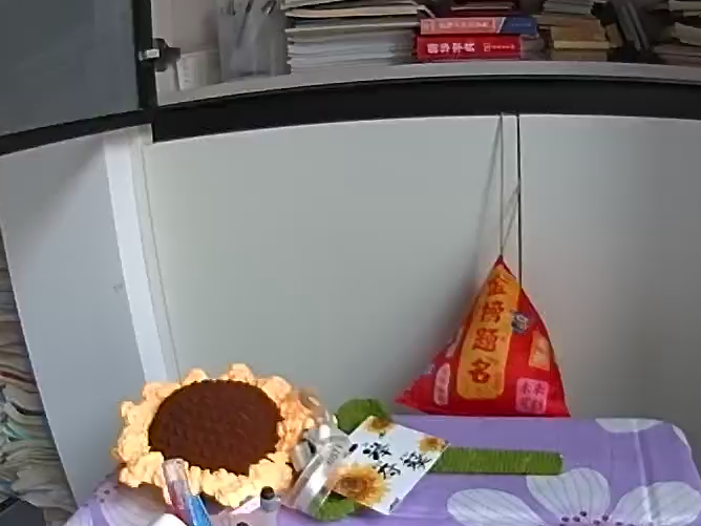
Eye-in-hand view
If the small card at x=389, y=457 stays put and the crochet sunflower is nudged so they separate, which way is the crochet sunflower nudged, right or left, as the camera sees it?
left
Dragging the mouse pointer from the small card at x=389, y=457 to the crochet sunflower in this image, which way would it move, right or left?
left
